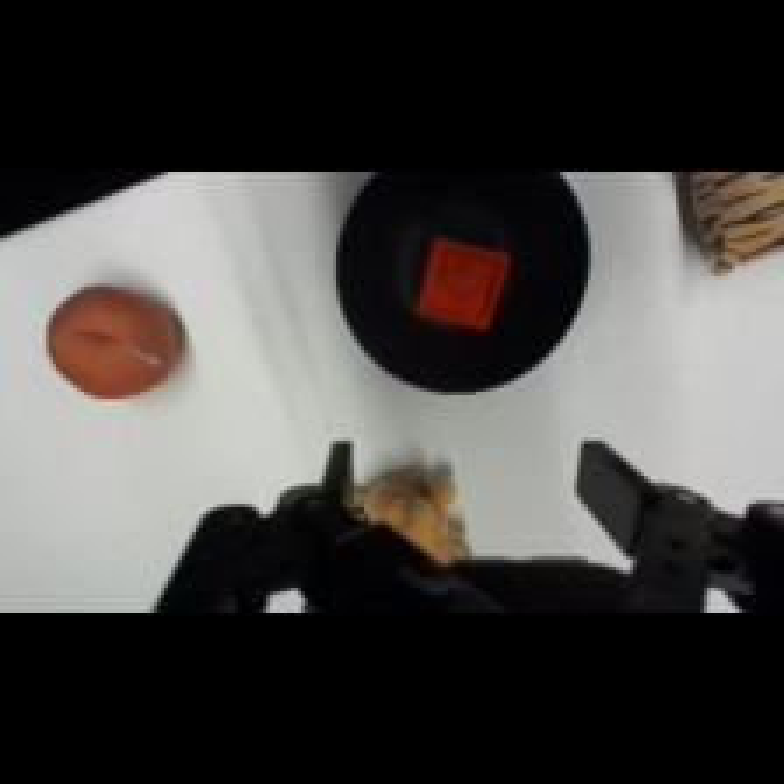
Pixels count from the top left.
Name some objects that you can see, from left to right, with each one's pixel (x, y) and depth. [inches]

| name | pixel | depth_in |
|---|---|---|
| orange round plush toy | [106, 341] | 12.4 |
| black bowl | [386, 236] | 13.4 |
| tan plush toy | [414, 505] | 13.8 |
| red square block | [463, 285] | 12.1 |
| tiger striped plush toy | [740, 215] | 11.0 |

